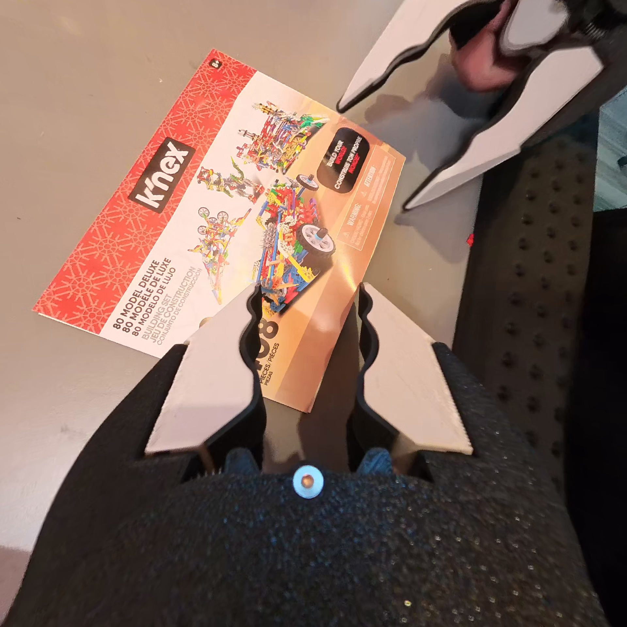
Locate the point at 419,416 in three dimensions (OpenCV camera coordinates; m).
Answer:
(0.027, 0.027, 0.068)

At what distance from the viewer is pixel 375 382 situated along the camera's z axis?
0.253 feet

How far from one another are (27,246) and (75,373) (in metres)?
0.067

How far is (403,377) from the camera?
0.258 ft

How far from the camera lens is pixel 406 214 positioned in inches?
7.52

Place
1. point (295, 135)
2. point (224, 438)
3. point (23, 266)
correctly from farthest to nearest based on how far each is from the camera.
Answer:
1. point (295, 135)
2. point (23, 266)
3. point (224, 438)

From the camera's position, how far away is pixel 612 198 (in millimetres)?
1800

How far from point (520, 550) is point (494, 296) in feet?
0.555

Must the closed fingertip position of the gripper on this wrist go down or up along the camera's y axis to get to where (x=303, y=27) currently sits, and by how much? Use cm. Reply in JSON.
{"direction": "up", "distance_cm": 19.3}

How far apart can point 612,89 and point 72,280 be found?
0.281 m

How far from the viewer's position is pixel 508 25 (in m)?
0.146

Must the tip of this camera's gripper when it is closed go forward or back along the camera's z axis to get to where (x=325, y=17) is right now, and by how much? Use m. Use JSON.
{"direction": "forward", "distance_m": 0.047}

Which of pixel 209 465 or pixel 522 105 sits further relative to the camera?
pixel 522 105

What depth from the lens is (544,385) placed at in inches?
6.87

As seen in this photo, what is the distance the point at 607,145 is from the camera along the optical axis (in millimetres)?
1891

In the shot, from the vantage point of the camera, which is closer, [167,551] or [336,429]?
[167,551]

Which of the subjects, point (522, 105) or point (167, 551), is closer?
point (167, 551)

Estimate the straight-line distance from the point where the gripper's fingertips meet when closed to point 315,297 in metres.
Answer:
0.013

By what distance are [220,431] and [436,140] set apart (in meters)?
0.251

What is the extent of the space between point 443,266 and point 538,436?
125mm

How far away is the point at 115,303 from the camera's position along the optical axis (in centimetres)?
13.5

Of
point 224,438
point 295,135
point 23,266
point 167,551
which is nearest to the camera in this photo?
point 167,551

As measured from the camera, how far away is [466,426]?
0.214ft

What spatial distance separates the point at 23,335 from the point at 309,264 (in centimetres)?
14.6

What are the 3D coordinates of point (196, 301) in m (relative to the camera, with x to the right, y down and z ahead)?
(-0.065, -0.007, 0.145)

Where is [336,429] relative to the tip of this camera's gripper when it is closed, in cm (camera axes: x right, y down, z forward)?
(1.3, 8.4, 0.3)

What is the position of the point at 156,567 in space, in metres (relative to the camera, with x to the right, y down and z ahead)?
(-0.024, 0.040, 0.041)
